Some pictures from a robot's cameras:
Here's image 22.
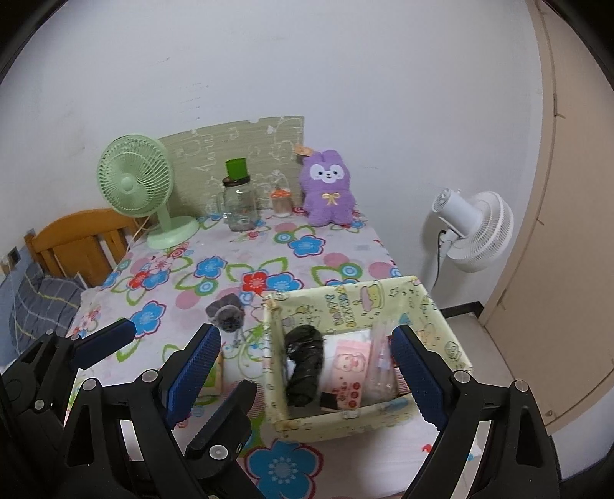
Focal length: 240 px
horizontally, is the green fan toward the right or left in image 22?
left
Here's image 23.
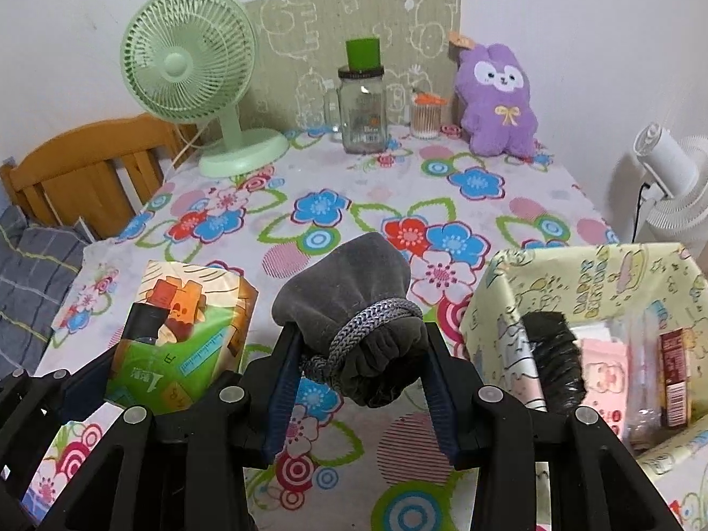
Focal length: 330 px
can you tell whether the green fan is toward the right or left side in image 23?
left
